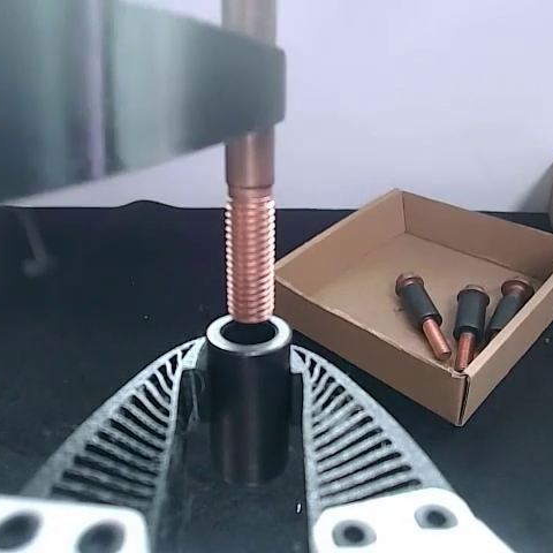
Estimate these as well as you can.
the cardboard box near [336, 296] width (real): 16 centimetres
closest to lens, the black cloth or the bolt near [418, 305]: the bolt
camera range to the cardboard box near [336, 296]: 40 centimetres
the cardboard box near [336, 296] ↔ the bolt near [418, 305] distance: 7 centimetres
